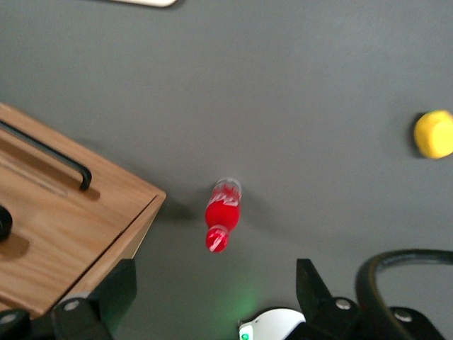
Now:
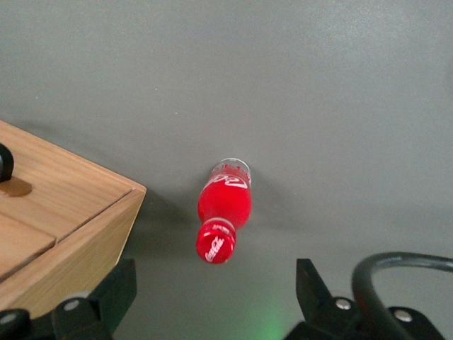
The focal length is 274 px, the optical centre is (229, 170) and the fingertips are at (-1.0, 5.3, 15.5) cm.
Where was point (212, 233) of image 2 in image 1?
[215, 235]
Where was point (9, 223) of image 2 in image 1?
[96, 219]
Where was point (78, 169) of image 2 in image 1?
[121, 179]
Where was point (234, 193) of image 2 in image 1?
[229, 209]
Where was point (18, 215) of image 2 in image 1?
[98, 214]
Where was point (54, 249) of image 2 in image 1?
[122, 237]
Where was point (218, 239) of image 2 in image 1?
[218, 239]
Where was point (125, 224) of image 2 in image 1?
[151, 219]
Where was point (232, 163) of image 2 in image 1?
[229, 183]
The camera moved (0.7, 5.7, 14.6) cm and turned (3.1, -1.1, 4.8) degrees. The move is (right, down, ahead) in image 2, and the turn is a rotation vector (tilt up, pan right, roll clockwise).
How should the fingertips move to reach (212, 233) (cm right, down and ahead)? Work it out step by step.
Match in image 1: (215, 235)
Lens distortion: small
Corrected for the turn = (215, 235) rotated by (-3.1, 1.1, -4.8) degrees = (226, 252)
Shift in y = 252 - 233 = 19 px
Pixels from centre = 252 - 170 = 82 px
Depth = (focal length × move down - pixels from centre × move ahead) / shift = (274 × 5.7 - 82 × 14.6) / 19 = (1561.8 - 1197.2) / 19 = 364.6 / 19 = 19.2 cm
Right of the camera = (x - centre x) × depth / focal length = (212 - 229) × 19.2 / 274 = -1.2 cm
Down from the camera = (y - centre y) × depth / focal length = (233 - 170) × 19.2 / 274 = 4.4 cm
From the fingertips = (right, down, depth) - fingertips = (-1.2, 4.4, 19.2) - (-1.0, 5.3, 15.5) = (-0.2, -0.9, 3.7) cm
Between the fingers? no
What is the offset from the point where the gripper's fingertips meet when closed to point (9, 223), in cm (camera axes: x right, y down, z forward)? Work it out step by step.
Match in image 1: (96, 219)
Lens distortion: small
Corrected for the turn = (96, 219) rotated by (-3.1, 1.1, -4.8) degrees = (106, 245)
Shift in x = 106 - 9 = 97 px
Pixels from centre = 106 - 229 = -123 px
Depth = (focal length × move right - pixels from centre × move ahead) / shift = (274 × 0.7 - (-123) × 14.6) / 97 = (191.8 - (-1795.8)) / 97 = 1987.6 / 97 = 20.5 cm
Right of the camera ≈ -16.7 cm
Down from the camera ≈ 4.0 cm
From the fingertips = (right, down, depth) - fingertips = (-16.7, 4.0, 20.5) - (-1.0, 5.3, 15.5) = (-15.7, -1.3, 5.0) cm
Between the fingers? no
